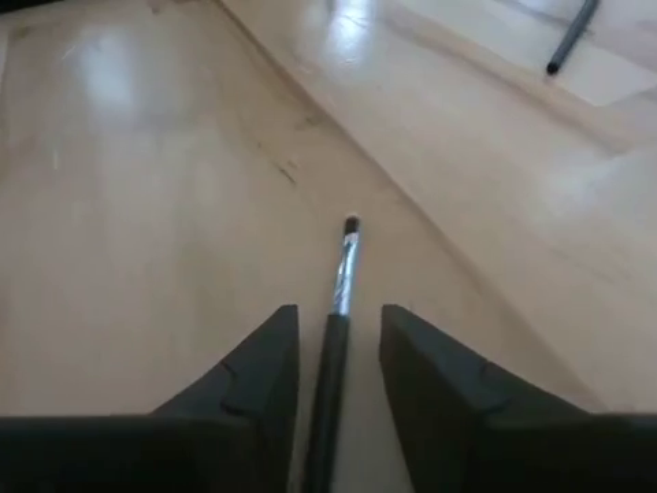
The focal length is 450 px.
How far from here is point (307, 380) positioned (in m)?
0.110

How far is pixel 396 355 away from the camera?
9.5 cm

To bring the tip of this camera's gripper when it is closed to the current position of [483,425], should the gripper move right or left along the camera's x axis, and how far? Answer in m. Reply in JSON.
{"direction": "right", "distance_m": 0.017}

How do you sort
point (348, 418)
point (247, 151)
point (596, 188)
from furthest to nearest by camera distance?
point (247, 151) > point (596, 188) > point (348, 418)

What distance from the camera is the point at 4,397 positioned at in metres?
0.110

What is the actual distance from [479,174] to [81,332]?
0.447 ft

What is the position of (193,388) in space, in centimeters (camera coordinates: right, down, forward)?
(-2.0, 2.1, 6.3)

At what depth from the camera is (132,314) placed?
125mm

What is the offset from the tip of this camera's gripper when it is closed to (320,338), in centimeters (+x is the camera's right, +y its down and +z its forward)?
(-0.6, 0.5, 0.8)

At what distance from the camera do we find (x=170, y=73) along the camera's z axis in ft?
0.699

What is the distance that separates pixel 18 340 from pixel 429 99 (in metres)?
0.171

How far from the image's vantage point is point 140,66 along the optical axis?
0.219 m

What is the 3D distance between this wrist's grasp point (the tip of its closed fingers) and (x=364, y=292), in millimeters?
19

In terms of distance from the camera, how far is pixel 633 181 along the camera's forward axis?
151 mm

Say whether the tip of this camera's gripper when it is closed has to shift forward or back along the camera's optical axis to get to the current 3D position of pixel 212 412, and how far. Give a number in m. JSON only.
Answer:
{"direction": "back", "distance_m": 0.053}

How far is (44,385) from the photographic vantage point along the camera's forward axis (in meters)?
0.112

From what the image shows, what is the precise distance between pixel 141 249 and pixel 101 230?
1.9cm

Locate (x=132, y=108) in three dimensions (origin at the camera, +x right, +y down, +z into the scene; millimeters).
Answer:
(-88, -62, 194)

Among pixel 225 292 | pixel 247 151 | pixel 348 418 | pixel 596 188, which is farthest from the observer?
pixel 247 151

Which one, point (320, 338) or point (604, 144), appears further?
point (604, 144)

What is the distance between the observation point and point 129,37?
9.48 inches

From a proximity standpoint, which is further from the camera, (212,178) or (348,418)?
(212,178)

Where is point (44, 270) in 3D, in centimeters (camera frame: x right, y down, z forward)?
(-9.1, 0.8, 13.7)

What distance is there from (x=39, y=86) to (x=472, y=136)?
0.671 ft

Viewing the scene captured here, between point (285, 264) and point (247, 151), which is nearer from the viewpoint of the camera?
point (285, 264)

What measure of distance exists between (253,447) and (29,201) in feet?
0.508

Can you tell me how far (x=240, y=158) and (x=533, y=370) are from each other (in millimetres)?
120
